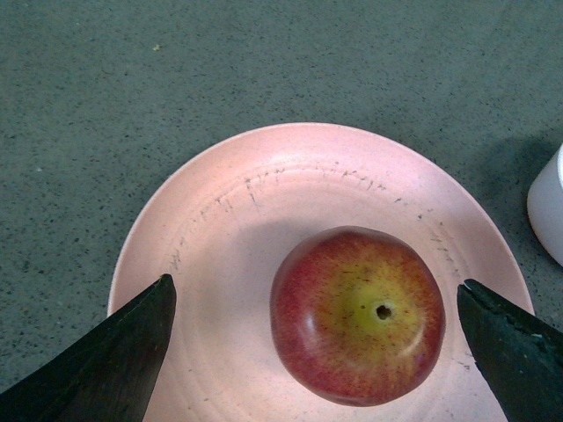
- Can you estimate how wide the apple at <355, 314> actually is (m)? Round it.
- Roughly 0.07 meters.
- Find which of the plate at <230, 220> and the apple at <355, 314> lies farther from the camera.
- The plate is the farther one.
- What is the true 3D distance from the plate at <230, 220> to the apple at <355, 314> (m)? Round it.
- 0.11 meters or so.
